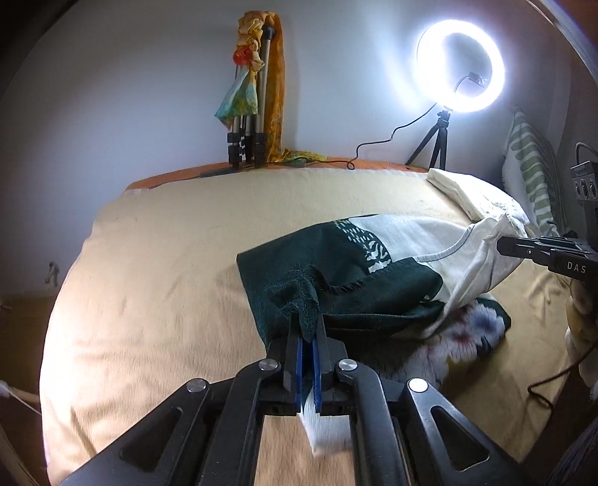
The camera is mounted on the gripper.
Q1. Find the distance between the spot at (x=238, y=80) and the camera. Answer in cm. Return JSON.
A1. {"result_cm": 29.3}

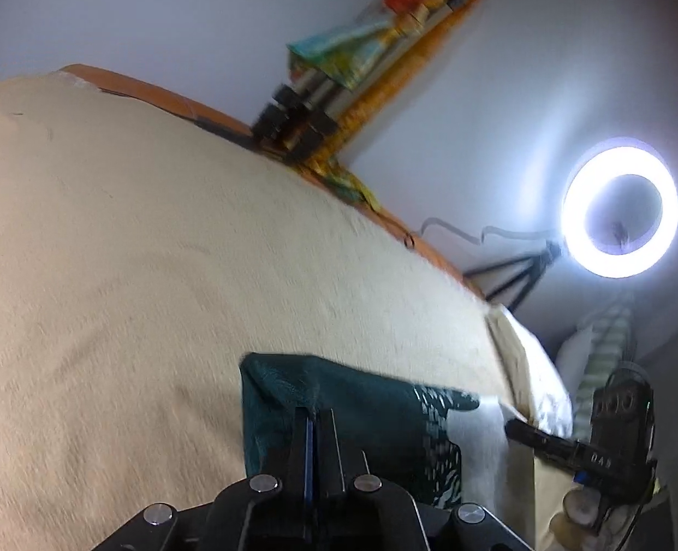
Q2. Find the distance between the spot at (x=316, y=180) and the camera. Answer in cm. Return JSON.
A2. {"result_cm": 38.4}

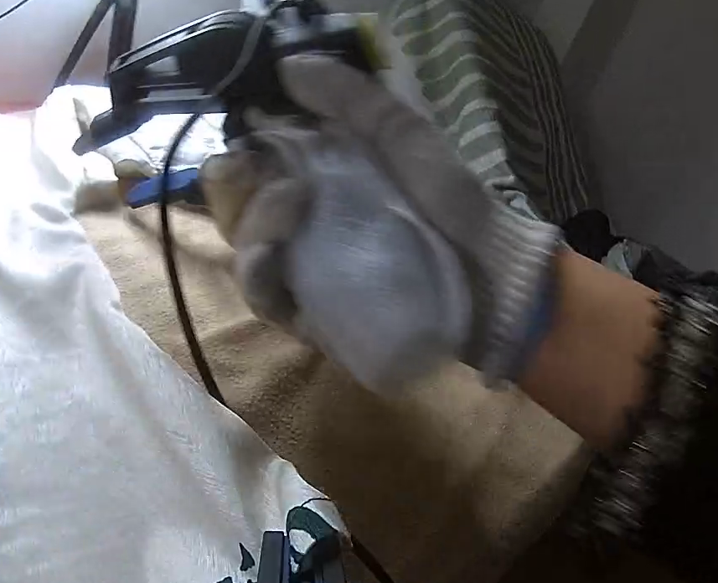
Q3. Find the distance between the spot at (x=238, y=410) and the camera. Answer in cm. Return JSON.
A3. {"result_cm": 20.3}

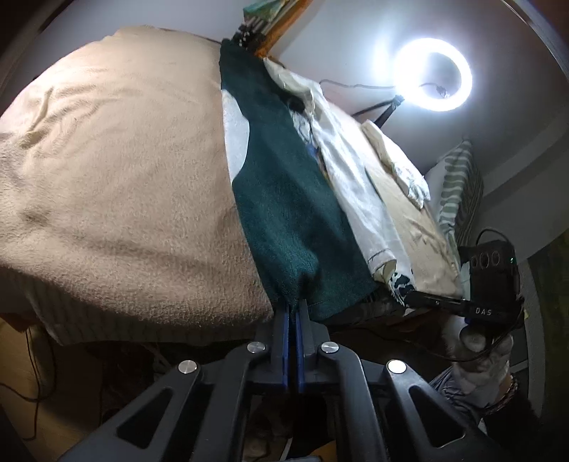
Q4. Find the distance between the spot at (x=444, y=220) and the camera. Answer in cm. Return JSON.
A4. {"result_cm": 77.0}

